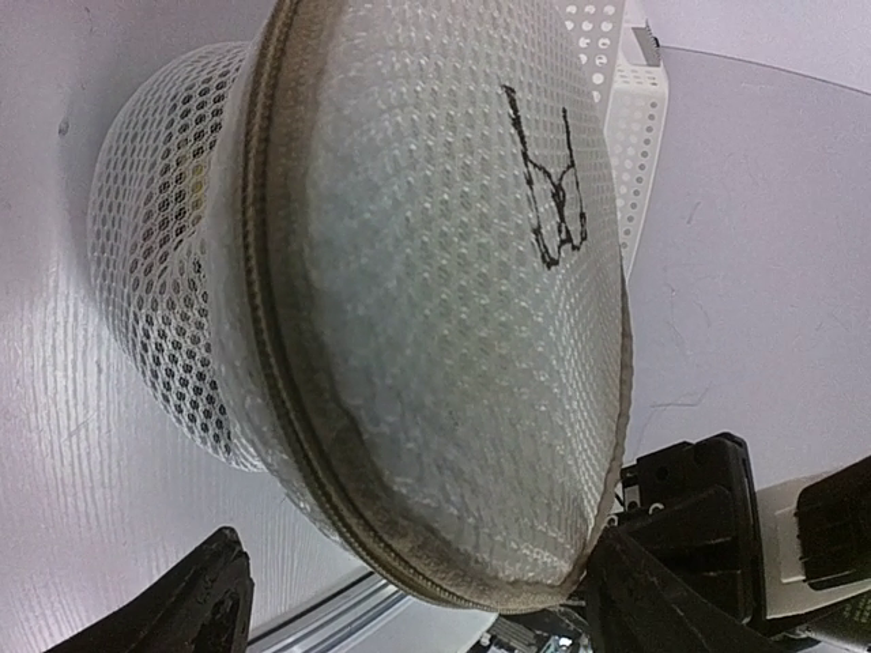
left or right the zipper at (293, 408): Left
up-down alignment to the zipper at (293, 408), tool frame: Up by 6 centimetres
